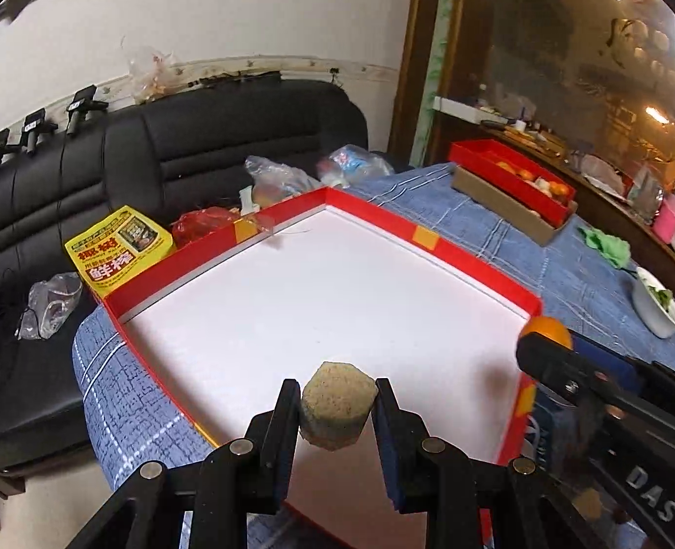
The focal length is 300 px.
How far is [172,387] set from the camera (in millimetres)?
151

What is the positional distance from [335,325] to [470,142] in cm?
52.8

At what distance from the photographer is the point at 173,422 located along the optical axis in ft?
0.449

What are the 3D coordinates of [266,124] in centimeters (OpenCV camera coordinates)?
(-25.9, -56.8, 101.3)

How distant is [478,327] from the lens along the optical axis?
0.237 m

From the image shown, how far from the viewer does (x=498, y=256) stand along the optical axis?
0.344m

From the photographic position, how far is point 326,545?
102 millimetres

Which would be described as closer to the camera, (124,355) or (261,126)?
(124,355)

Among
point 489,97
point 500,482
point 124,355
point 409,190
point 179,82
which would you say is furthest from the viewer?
point 489,97

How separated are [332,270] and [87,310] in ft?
2.440

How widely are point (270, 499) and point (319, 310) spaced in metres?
0.165

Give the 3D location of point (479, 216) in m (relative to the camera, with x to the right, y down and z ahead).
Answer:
(0.221, -0.096, 0.431)

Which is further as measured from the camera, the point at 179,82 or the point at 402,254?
the point at 179,82

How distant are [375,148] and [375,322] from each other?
1519 mm

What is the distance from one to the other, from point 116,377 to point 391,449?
17.5 centimetres

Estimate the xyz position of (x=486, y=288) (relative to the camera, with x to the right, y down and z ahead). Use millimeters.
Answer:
(149, 10, 276)

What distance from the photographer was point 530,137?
80.8cm

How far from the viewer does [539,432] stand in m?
0.163

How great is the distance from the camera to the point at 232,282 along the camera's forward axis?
0.227 meters

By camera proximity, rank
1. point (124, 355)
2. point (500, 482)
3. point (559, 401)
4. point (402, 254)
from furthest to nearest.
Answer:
point (402, 254), point (559, 401), point (124, 355), point (500, 482)

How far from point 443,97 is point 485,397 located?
123.7cm

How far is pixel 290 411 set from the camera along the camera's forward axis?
94 millimetres

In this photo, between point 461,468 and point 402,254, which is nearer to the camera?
point 461,468
